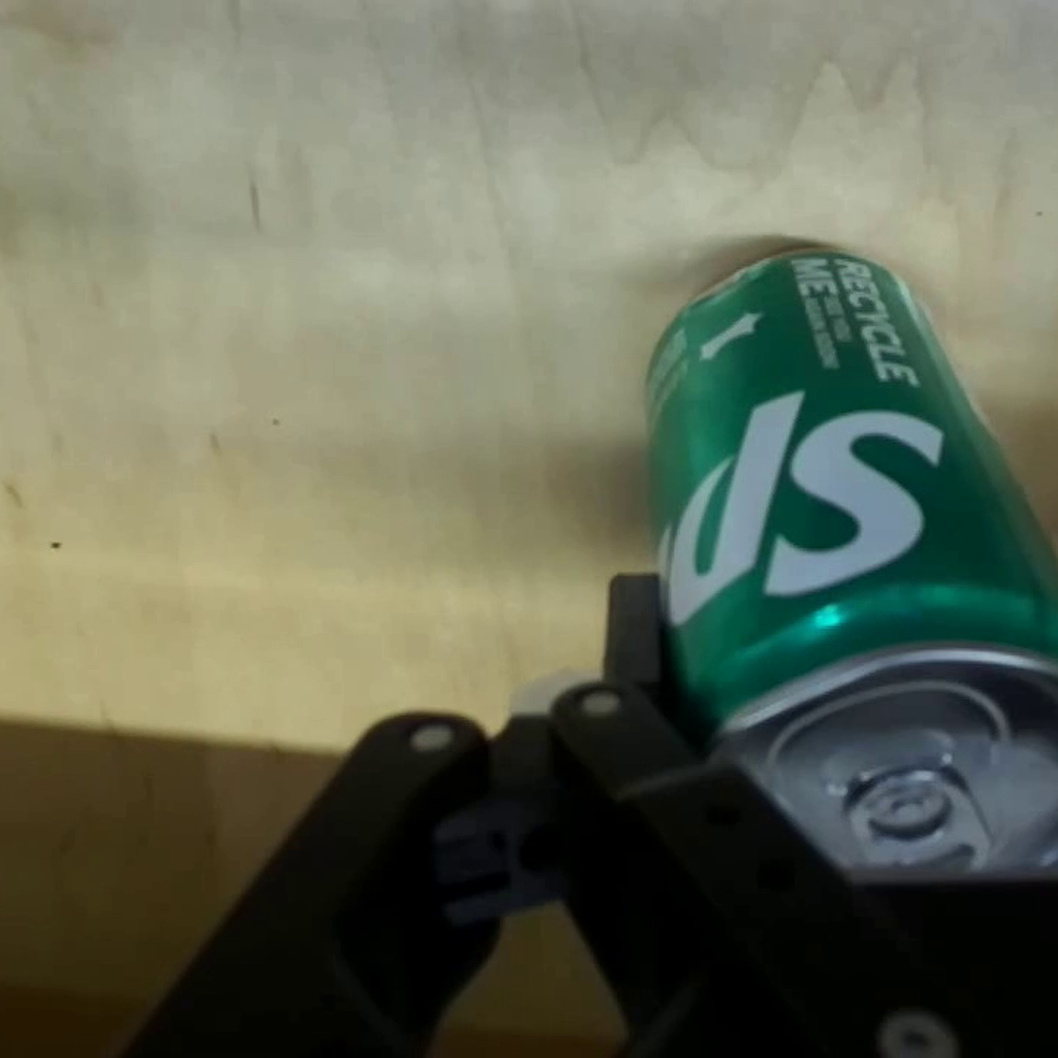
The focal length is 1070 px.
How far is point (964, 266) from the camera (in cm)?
20.3
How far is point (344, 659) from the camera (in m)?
0.253
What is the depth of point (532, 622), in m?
0.246
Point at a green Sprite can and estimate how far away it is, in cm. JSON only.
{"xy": [892, 663], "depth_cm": 12.2}
